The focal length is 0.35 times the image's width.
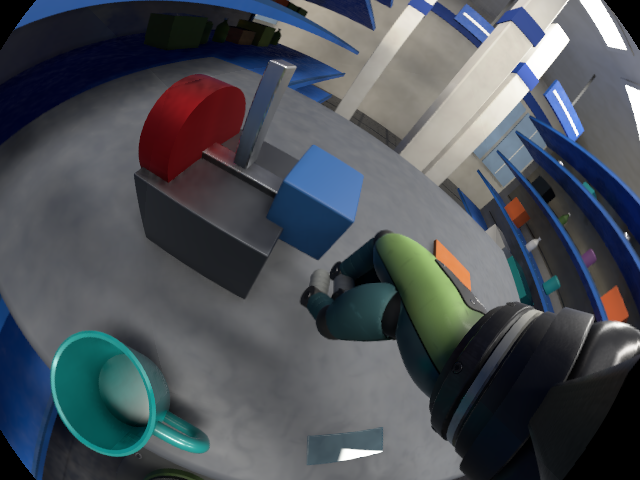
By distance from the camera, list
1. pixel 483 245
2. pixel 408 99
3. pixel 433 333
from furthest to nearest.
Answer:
pixel 408 99 > pixel 483 245 > pixel 433 333

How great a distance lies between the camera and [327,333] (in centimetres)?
12.0

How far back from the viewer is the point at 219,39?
1115 mm

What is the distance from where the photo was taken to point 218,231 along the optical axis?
144 millimetres

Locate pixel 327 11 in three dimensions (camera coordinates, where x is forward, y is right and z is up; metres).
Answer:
(2.681, 0.143, 4.366)

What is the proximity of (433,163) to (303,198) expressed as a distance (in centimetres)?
283.8

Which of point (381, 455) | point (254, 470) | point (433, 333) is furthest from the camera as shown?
point (381, 455)

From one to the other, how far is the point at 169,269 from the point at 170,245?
26mm

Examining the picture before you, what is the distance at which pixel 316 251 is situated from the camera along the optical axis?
178mm

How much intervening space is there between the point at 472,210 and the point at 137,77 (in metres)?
3.62

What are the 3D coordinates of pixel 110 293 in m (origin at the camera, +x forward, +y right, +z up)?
(0.141, -0.197, -0.050)

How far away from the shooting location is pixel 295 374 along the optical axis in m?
0.19

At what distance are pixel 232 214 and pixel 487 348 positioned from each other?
0.16 meters

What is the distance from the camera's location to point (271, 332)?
20.6 cm

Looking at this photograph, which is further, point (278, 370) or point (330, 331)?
point (278, 370)

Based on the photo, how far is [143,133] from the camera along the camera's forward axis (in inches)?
4.51

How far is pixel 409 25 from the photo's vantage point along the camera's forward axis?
1788 millimetres

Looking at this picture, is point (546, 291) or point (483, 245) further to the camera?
point (546, 291)

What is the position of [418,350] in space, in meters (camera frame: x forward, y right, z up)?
(0.068, 0.035, -0.040)

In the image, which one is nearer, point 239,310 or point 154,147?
point 154,147

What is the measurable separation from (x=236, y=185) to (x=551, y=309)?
99.61 inches

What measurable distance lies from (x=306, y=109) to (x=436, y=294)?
0.65 m

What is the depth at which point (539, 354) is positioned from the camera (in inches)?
1.17
